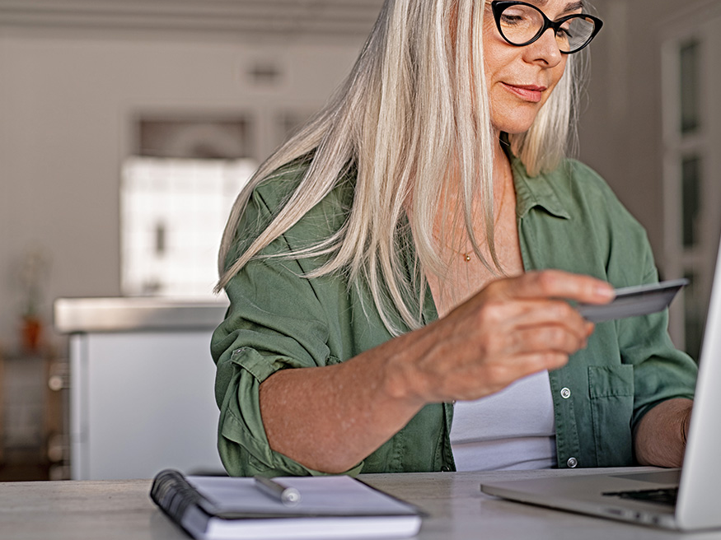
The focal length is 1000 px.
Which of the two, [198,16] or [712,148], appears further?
[198,16]

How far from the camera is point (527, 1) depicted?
1386 millimetres

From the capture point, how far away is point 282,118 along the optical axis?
7.61m

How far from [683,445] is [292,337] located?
0.54 metres

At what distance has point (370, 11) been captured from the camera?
683 cm

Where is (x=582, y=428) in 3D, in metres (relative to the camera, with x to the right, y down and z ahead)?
(0.32, 0.23, 1.44)

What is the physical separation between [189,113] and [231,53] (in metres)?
0.56

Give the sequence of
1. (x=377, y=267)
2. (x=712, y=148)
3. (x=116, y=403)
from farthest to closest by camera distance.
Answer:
(x=712, y=148), (x=116, y=403), (x=377, y=267)

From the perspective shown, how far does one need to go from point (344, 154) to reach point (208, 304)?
1260 mm

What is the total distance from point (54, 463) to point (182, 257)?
2013 millimetres

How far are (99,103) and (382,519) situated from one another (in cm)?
709

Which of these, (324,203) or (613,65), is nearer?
(324,203)

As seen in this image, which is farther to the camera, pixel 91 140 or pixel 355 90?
pixel 91 140

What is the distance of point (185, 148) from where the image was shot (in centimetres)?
752

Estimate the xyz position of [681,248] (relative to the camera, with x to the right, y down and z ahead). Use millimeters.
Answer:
(1667, -113, 5154)

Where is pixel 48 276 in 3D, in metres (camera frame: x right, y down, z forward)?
(-2.29, 0.05, 7.40)

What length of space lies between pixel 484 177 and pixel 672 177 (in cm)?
412

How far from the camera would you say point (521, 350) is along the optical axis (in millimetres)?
827

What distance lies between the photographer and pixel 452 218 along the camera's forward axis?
1.47 metres

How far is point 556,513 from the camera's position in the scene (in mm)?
912

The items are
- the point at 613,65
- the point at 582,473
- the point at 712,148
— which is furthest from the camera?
the point at 613,65

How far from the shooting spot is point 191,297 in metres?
7.47

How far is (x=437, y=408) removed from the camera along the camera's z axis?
137 centimetres
